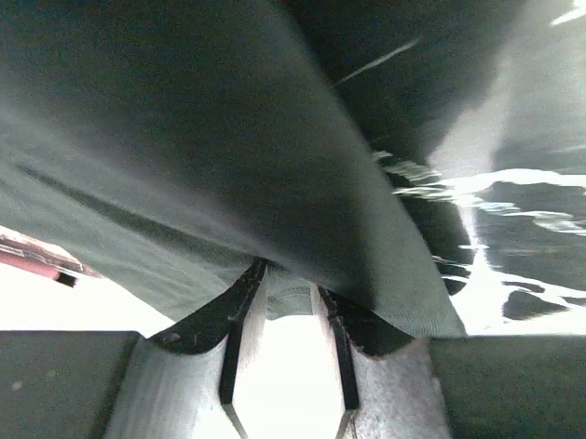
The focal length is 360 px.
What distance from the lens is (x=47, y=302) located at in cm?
38.5

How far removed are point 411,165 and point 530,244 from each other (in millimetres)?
43

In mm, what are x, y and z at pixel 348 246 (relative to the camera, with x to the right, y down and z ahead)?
(17, 8, 110)

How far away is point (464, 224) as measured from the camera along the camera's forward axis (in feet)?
0.30

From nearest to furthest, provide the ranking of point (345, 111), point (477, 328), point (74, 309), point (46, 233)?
point (345, 111)
point (477, 328)
point (46, 233)
point (74, 309)

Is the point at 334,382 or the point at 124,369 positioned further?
the point at 334,382

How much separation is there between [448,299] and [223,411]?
93mm

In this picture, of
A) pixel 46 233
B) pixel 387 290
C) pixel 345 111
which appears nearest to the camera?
pixel 345 111

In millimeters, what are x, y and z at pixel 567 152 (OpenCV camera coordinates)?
(48, -12, 63)

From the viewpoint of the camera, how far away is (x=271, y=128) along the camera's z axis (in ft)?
0.26

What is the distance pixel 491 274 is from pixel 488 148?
64 mm

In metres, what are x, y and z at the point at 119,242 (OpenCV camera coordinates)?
(-0.091, 0.012, 0.191)

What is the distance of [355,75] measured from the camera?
61 mm

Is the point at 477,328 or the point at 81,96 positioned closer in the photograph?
the point at 81,96

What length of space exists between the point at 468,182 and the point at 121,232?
0.510 feet

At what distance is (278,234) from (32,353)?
8.8 cm

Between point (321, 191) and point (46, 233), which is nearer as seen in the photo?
point (321, 191)

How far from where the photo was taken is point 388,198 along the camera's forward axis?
0.293 feet

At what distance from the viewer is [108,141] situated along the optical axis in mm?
107

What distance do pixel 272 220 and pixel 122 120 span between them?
0.164 ft

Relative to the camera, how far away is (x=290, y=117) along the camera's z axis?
0.07 metres

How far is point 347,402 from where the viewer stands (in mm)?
63

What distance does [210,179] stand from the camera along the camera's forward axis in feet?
0.35
